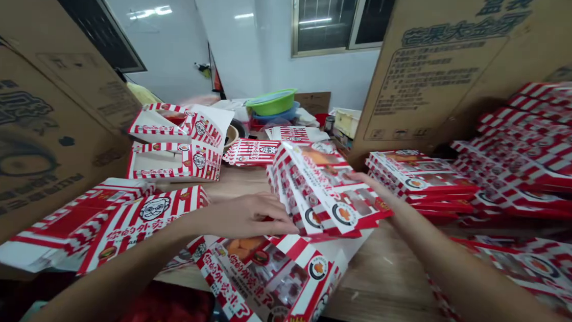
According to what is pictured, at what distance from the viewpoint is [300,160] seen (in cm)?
27.2

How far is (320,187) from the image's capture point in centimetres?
24.3

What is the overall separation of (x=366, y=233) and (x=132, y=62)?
283.8cm

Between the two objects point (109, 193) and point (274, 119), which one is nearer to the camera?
point (109, 193)

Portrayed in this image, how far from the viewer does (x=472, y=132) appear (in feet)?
1.614

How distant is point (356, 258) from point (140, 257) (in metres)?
0.414

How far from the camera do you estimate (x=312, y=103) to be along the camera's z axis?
196.6cm

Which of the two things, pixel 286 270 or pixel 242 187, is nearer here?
pixel 286 270

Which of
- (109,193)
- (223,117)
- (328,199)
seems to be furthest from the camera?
(223,117)

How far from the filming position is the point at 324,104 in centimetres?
197.2

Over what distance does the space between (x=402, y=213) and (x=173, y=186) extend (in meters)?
0.717

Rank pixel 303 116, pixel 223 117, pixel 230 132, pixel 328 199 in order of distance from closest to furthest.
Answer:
pixel 328 199, pixel 223 117, pixel 230 132, pixel 303 116

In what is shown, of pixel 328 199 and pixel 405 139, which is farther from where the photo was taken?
pixel 405 139

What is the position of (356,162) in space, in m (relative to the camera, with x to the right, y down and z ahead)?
(0.228, 0.006, 0.564)

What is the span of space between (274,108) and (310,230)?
0.842 meters

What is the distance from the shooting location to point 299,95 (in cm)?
189.0

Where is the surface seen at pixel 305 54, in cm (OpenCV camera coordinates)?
(18.7, -140.7, 162.7)

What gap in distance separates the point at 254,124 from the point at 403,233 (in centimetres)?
91.2

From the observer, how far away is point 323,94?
1.869 m

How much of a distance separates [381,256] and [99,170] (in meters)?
0.855

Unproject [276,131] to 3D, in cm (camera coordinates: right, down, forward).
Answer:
(-5.3, -21.2, 86.0)

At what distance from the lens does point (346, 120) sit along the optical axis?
24.18 inches

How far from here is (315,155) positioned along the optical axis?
305 millimetres
